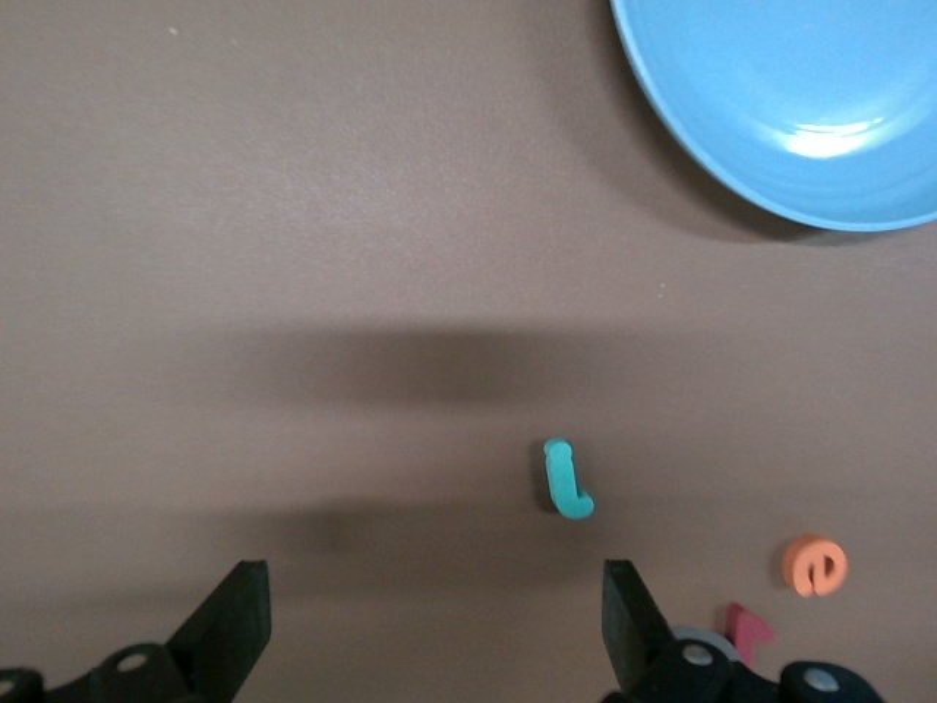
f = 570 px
Relative to the jaws and in their own frame, the blue plate located at (775, 103) is 12.6 centimeters right, 15.5 centimeters up and 6.5 centimeters forward.
